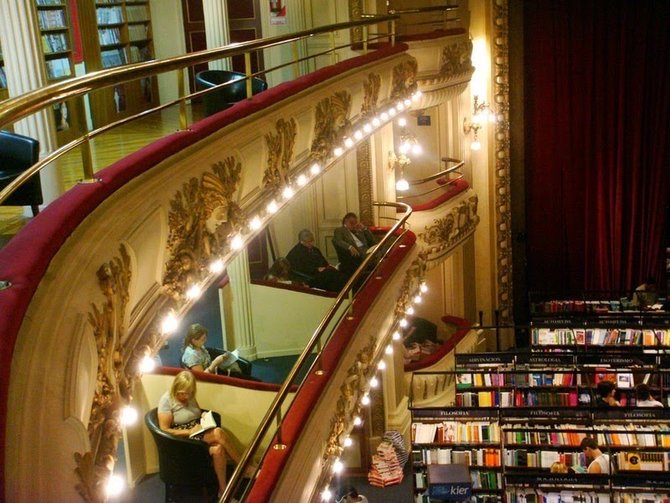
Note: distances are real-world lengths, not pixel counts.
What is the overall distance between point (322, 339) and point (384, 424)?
181 cm

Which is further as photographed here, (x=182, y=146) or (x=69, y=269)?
(x=182, y=146)

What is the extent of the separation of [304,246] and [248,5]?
372cm

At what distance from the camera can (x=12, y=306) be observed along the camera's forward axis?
2.36 m

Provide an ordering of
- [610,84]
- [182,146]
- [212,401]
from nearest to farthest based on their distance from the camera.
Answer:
[182,146] → [212,401] → [610,84]

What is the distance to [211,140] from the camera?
4461 mm

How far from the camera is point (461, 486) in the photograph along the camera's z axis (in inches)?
317

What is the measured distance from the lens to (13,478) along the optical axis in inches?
83.9

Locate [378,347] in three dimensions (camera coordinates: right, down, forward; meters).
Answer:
(0.38, 0.83, 7.69)

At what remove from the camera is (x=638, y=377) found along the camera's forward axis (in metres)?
9.65

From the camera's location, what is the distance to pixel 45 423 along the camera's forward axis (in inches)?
92.1

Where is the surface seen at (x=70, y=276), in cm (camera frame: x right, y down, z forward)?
(-83, 8, 277)

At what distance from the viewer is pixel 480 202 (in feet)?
43.5

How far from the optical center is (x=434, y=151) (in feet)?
42.5

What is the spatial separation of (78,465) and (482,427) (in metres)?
6.79

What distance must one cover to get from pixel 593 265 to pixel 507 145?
2.29m

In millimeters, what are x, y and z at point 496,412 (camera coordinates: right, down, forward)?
(1614, 1609, 8867)

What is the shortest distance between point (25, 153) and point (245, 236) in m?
1.43

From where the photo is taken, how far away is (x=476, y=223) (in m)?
12.8

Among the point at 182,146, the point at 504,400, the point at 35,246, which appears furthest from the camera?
the point at 504,400

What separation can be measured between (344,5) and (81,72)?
125 inches

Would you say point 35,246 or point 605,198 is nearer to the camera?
point 35,246
